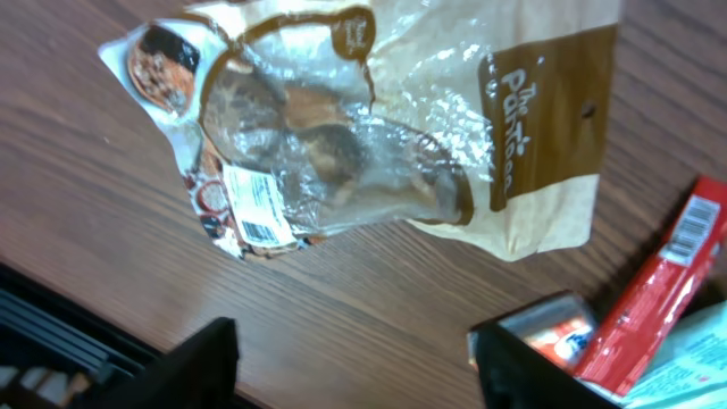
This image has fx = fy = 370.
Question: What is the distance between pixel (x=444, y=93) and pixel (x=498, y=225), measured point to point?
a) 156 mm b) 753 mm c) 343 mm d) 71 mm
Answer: d

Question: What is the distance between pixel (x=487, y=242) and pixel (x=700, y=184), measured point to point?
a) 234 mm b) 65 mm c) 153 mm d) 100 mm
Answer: d

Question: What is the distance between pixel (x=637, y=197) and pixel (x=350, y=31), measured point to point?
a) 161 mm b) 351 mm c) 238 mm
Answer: a

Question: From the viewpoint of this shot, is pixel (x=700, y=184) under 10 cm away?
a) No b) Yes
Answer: a

